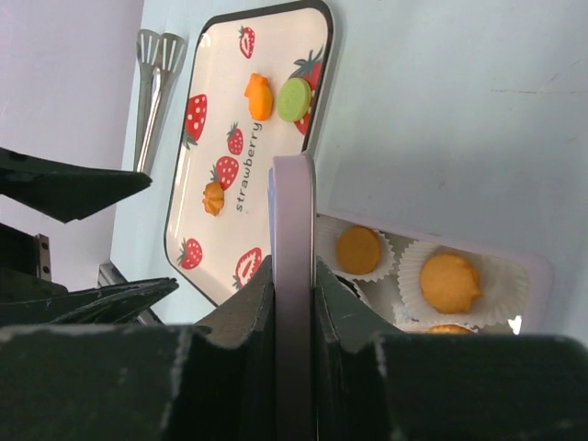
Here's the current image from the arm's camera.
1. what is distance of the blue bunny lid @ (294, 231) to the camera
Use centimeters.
10.7
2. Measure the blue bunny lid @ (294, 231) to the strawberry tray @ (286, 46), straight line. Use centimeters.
34.1
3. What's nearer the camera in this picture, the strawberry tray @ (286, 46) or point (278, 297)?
point (278, 297)
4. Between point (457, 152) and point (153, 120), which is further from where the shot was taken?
point (153, 120)
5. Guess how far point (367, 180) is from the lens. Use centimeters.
31.3
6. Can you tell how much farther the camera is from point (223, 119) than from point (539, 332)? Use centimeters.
25.9
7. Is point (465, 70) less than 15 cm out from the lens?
No
